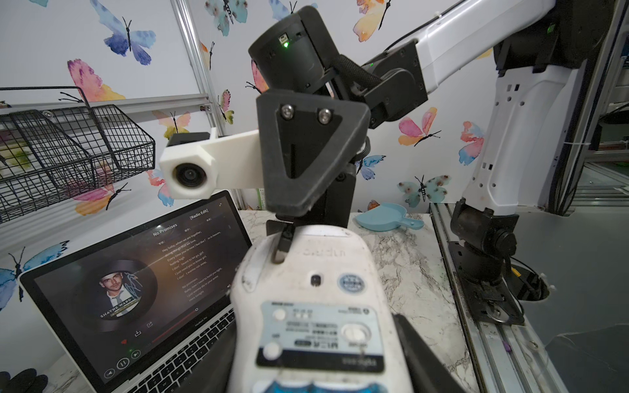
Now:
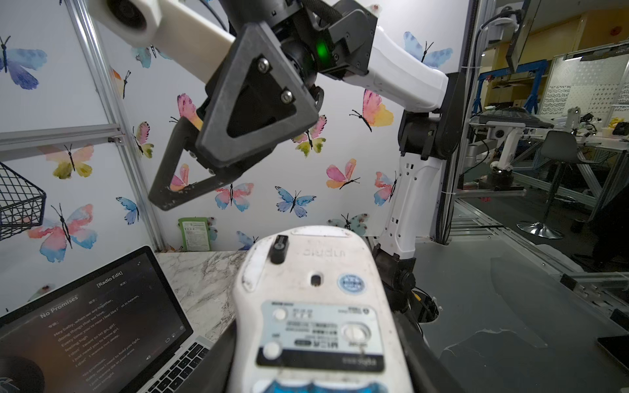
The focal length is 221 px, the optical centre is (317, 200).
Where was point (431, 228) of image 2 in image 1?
[542, 194]
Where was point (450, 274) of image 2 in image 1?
[570, 251]
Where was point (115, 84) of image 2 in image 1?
[203, 57]
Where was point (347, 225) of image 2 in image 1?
[421, 189]
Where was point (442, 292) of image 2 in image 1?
[556, 270]
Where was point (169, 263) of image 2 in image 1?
[248, 218]
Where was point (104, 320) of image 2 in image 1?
[195, 246]
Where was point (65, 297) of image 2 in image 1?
[168, 223]
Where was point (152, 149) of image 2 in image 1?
[233, 115]
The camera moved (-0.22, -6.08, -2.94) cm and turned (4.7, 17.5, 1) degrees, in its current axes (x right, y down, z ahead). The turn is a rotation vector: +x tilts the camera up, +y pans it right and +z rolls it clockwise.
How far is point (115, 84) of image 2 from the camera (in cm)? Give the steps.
In image 1: (203, 57)
Lens distortion: small, but non-square pixels can throw off triangulation
Estimated depth ≈ 64.2 cm
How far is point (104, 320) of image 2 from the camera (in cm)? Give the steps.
In image 1: (195, 246)
Lens distortion: small, but non-square pixels can throw off triangulation
Estimated depth ≈ 35.2 cm
